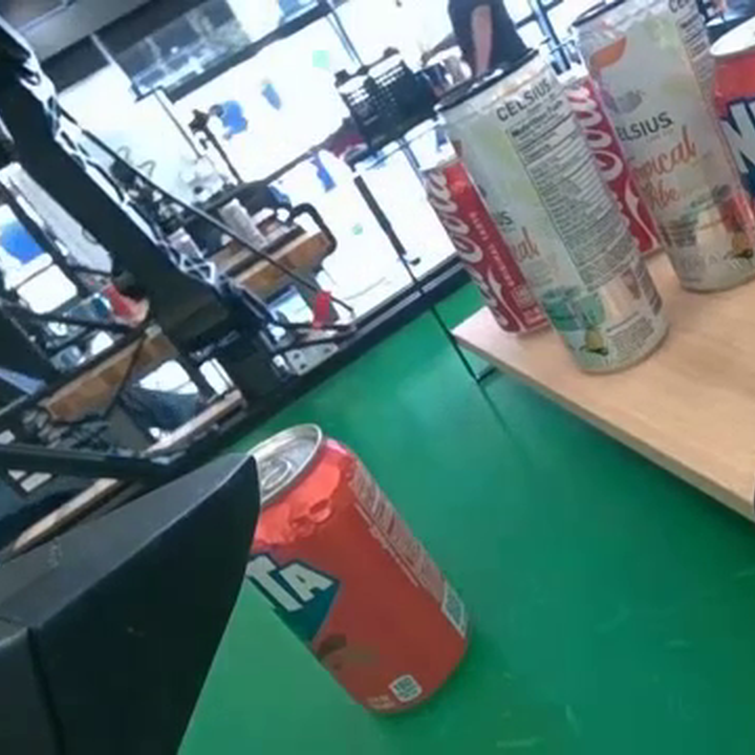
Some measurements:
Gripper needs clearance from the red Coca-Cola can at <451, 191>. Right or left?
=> right
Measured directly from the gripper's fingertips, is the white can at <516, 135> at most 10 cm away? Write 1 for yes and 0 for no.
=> 0
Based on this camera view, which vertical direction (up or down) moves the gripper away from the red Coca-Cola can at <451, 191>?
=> down
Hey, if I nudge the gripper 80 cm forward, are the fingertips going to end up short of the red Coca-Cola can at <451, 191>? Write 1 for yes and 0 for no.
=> 0
